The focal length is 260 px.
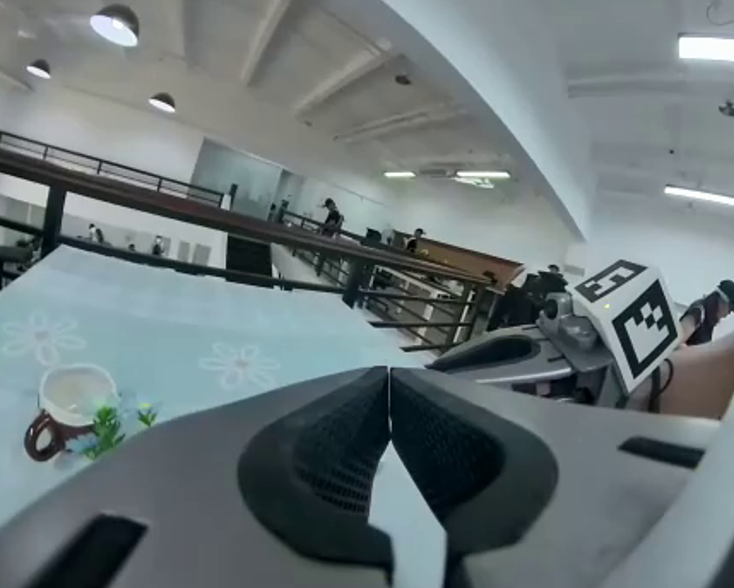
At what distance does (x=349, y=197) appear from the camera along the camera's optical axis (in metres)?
5.53

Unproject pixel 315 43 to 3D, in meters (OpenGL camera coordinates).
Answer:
(-0.902, 3.826, -2.846)

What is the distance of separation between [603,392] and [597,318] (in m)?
0.06

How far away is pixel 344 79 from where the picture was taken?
3387 millimetres

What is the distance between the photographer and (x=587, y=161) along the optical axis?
274.4 cm

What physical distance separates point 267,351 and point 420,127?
16.531ft

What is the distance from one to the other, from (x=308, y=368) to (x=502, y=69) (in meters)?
2.20

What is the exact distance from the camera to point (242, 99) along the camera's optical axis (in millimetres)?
4504

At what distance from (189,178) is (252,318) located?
20.223 feet

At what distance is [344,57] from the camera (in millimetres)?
3043

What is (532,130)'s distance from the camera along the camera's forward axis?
1.69 m

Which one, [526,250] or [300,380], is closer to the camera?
[300,380]

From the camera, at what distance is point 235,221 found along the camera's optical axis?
0.90m

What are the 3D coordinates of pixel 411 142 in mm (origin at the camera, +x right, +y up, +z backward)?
(941, 3256, -4899)

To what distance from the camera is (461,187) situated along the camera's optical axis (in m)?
5.19

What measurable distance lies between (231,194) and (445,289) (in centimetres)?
524.9

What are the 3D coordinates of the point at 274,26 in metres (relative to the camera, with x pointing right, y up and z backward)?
(-1.469, 3.769, -2.431)

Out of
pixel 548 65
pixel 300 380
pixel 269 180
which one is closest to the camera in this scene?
pixel 300 380

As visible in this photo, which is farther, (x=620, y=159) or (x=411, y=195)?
(x=411, y=195)

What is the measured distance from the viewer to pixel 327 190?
5493 millimetres

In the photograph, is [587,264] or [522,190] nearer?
[587,264]

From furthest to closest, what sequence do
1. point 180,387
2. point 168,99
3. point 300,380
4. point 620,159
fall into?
point 168,99 > point 620,159 > point 300,380 > point 180,387

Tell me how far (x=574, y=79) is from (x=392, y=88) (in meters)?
2.76
